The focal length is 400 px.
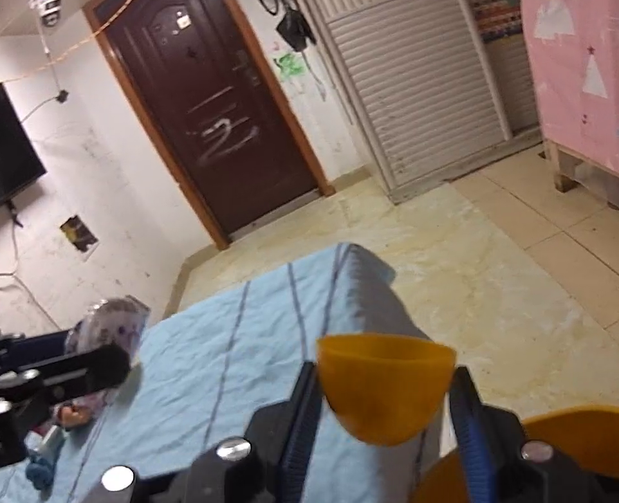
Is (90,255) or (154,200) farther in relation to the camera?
(154,200)

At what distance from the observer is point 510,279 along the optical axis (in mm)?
1249

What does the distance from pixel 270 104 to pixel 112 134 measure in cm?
109.5

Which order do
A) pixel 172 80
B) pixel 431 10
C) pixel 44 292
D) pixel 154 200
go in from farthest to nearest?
1. pixel 154 200
2. pixel 172 80
3. pixel 431 10
4. pixel 44 292

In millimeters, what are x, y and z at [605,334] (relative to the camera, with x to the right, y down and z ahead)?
(823, 224, 867)

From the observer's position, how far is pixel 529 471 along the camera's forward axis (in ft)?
0.202

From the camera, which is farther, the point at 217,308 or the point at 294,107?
the point at 294,107

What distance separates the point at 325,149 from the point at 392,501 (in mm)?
2539

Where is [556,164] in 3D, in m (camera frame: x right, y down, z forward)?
(1.034, -0.397, 1.432)

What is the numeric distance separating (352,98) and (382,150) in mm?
313

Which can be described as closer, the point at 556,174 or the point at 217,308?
the point at 217,308

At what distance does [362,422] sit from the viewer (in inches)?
4.05

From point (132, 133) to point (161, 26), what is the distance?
28.86 inches

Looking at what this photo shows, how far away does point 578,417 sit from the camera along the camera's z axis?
0.229 meters

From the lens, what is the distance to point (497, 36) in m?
1.716

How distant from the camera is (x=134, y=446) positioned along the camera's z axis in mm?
280

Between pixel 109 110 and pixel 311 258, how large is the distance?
255.5 centimetres

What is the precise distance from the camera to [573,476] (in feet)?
0.180

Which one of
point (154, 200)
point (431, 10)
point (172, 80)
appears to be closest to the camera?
point (431, 10)

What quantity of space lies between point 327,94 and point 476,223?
1.323 metres

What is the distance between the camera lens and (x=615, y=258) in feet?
3.437

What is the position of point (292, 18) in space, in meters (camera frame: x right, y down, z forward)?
(-0.128, -1.106, 1.662)

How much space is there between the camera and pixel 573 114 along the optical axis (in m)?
1.145
